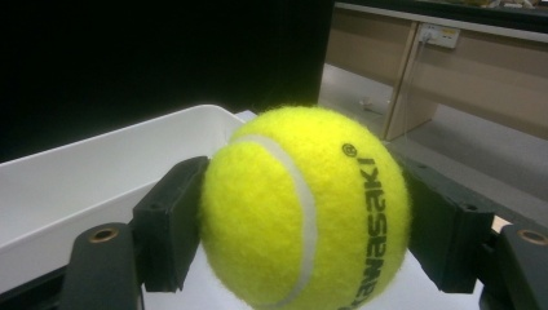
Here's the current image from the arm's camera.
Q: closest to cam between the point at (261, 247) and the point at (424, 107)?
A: point at (261, 247)
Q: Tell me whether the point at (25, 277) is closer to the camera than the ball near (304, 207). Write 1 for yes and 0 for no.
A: 0
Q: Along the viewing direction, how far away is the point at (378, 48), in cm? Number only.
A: 159.5
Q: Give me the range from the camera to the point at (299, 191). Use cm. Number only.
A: 5.7
